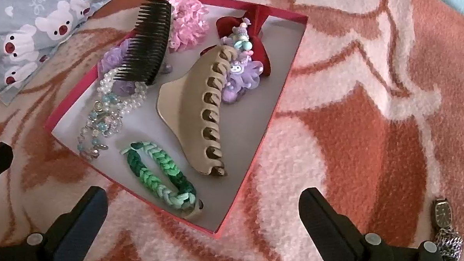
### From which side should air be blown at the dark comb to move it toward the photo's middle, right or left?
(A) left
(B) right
A

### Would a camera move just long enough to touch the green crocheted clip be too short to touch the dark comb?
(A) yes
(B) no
A

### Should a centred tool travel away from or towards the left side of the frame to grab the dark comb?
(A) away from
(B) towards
B

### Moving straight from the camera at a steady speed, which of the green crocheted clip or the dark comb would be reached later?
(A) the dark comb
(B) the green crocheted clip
A

